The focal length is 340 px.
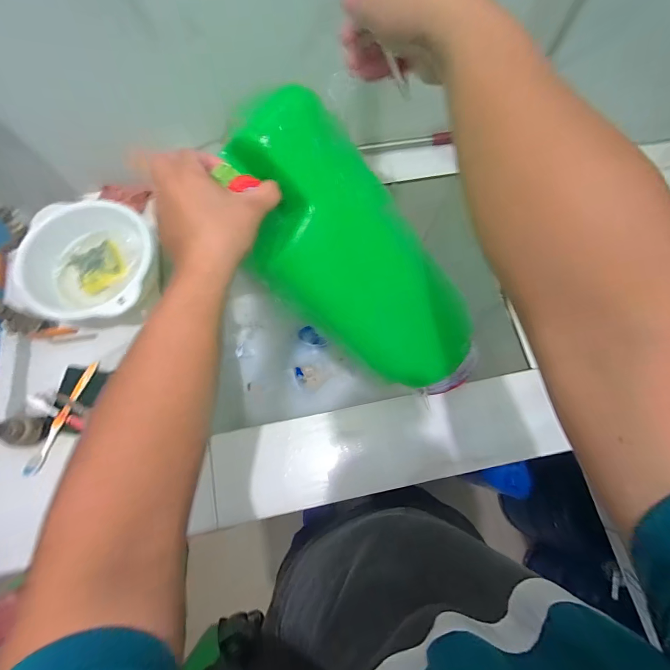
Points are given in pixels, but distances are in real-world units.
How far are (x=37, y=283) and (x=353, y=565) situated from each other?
2.015 ft

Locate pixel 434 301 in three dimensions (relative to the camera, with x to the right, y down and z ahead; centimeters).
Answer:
(12.7, -4.3, 43.8)

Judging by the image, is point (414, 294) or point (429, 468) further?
point (429, 468)

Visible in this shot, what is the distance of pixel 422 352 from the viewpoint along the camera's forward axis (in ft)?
1.515

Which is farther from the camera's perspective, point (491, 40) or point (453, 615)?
point (453, 615)

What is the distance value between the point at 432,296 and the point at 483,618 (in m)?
0.319

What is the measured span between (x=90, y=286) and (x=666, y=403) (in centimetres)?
69.4

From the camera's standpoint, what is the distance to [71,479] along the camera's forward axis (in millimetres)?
220

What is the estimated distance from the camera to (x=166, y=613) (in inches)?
8.51

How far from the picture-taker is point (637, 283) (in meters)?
0.163

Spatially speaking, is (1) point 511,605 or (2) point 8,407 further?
(2) point 8,407

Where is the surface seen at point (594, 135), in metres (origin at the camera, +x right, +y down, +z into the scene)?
(0.139, -0.107, 0.182)

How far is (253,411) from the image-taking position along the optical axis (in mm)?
906

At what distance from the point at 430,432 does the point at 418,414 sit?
0.109 ft

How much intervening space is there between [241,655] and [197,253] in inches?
16.67

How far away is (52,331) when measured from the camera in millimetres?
569

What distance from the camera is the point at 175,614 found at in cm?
22.2

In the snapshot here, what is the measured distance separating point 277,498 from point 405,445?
0.715 ft

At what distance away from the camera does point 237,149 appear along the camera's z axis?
350 mm

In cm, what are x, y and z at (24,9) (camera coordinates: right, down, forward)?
(-43.9, -46.1, 48.2)

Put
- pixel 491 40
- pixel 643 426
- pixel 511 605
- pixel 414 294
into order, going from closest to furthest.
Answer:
pixel 643 426
pixel 491 40
pixel 511 605
pixel 414 294

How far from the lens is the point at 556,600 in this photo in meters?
0.214

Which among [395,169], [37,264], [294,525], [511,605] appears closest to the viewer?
[511,605]
